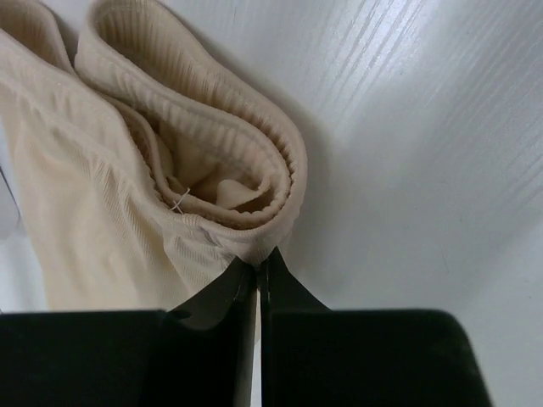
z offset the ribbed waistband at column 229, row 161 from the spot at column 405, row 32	1.5 in.
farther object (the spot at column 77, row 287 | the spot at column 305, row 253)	The spot at column 77, row 287.
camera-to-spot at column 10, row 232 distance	10.8 in.
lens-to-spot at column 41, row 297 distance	13.1 in.
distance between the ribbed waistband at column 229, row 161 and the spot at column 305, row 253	2.2 in.
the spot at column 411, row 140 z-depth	4.7 in.
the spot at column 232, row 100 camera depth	5.3 in.
